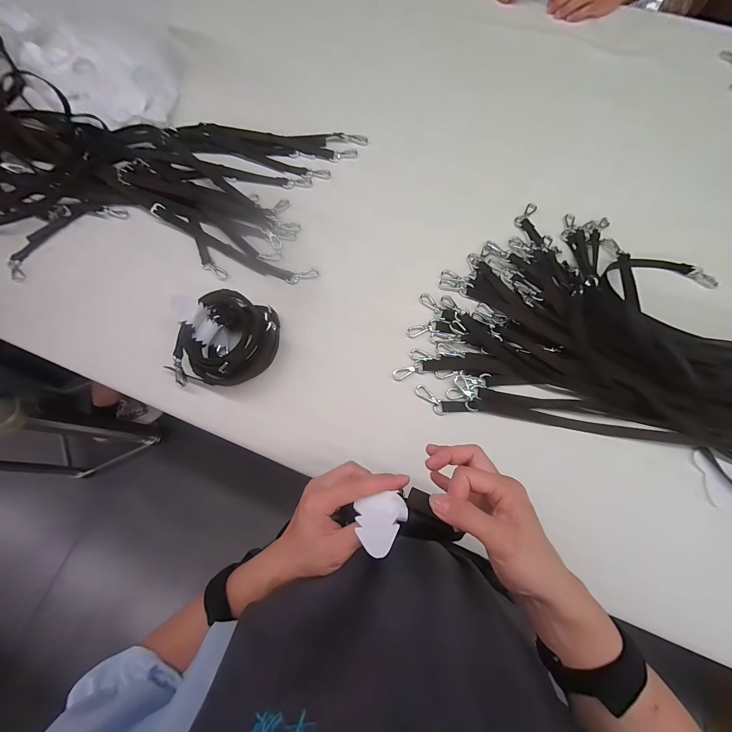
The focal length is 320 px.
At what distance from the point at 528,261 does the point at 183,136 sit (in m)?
0.731

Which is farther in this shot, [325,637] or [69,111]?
[69,111]

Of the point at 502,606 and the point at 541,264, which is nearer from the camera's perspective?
the point at 502,606

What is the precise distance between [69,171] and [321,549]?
0.832 metres

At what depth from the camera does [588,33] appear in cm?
74.9

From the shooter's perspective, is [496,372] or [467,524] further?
[496,372]

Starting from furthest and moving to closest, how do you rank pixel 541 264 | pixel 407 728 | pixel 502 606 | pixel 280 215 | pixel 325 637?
pixel 280 215, pixel 541 264, pixel 502 606, pixel 325 637, pixel 407 728

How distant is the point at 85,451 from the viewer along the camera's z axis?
126.0cm

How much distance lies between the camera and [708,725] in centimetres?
117.5

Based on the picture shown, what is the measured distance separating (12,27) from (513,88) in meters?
1.151

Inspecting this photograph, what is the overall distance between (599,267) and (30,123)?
1184 millimetres

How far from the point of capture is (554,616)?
23.6 cm

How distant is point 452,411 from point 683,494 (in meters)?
0.359

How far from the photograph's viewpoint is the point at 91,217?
0.615m

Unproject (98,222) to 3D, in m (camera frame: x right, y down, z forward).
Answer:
(-0.514, -0.277, 0.614)

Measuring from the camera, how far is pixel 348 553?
0.272 metres

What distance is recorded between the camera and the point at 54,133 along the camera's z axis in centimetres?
63.5

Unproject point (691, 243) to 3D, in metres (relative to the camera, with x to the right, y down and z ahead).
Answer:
(0.681, -0.256, 0.668)

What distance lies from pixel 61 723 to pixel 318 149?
32.62 inches

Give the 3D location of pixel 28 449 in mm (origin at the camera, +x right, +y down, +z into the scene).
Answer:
(-1174, 289, 1111)

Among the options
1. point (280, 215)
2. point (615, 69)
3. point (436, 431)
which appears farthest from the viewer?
point (615, 69)

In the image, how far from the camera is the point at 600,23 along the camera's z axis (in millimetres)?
754

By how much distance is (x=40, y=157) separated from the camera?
2.286 ft
